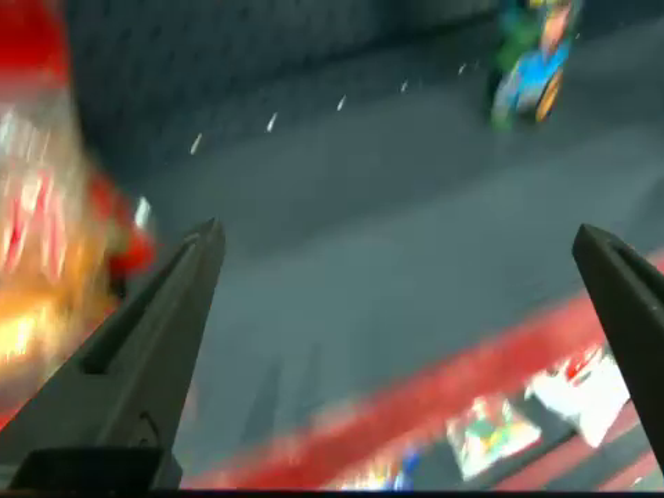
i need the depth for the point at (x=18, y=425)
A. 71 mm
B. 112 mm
A
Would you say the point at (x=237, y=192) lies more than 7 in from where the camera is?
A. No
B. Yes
B
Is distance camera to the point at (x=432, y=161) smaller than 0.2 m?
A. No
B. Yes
A
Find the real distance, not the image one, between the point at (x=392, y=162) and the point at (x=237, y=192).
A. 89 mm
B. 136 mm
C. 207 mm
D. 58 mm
B
